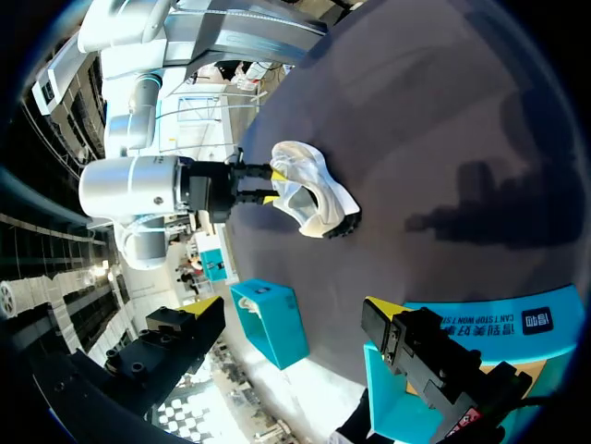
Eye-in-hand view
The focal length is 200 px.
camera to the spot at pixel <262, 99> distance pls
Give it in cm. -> Looks like 197.8 centimeters.
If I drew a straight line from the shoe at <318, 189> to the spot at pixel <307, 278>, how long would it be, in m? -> About 0.309 meters.
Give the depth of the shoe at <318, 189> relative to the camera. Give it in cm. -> Estimated at 36.0 centimeters.
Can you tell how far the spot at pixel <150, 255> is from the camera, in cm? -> The camera is 28.9 centimeters from the spot at pixel <150, 255>.
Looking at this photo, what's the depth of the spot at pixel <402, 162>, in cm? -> Close to 28.1 centimeters.
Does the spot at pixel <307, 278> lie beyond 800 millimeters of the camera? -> no
